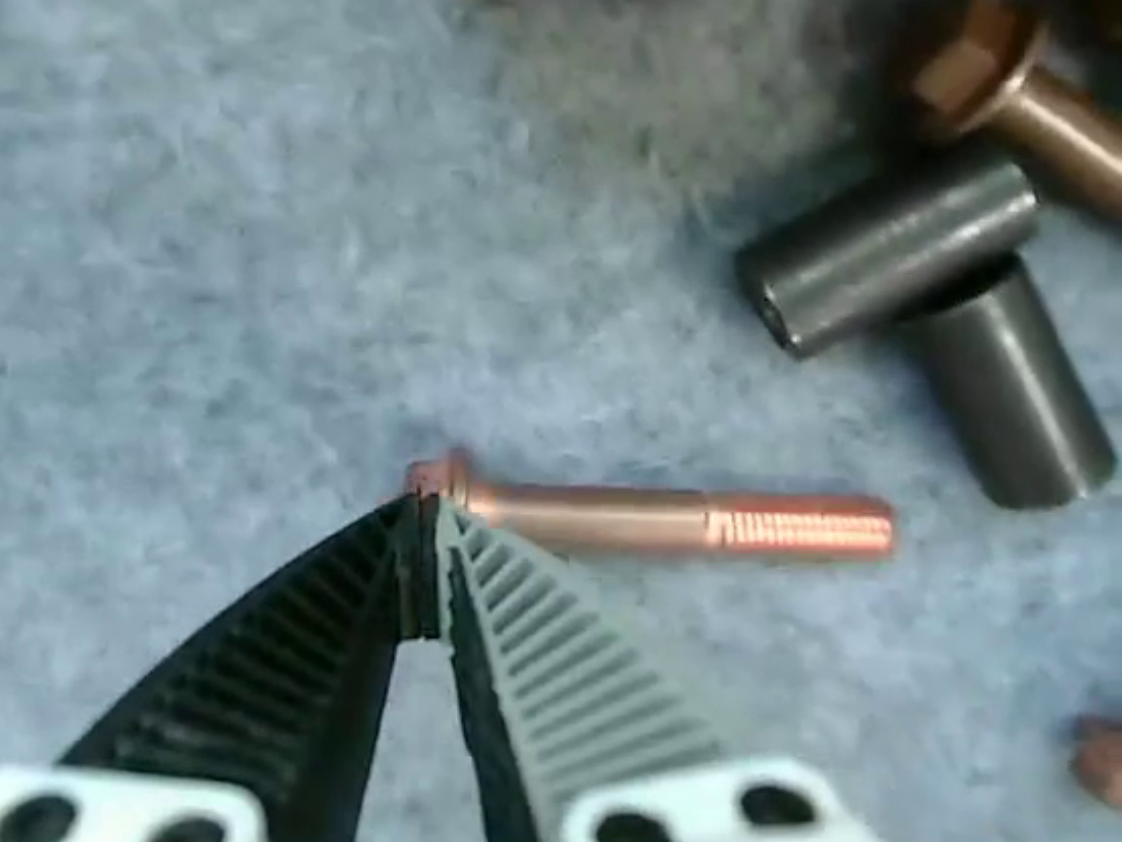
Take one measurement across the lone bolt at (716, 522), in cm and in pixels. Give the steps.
Physical size ≈ 7.3 cm
Endpoints: (412, 488), (895, 543)
Size in pixels = √((895 - 412)² + (543 - 488)²) = 486 px
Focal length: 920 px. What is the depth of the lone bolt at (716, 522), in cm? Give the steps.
Distance from the camera = focal length · physical size / size in pixels = 920 · 7.3 / 486 = 13.8 cm
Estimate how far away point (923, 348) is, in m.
0.12
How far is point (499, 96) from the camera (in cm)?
12.5
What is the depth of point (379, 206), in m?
0.13
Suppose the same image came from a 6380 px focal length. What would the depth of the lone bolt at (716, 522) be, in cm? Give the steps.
Distance from the camera = focal length · physical size / size in pixels = 6380 · 7.3 / 486 = 95.8 cm
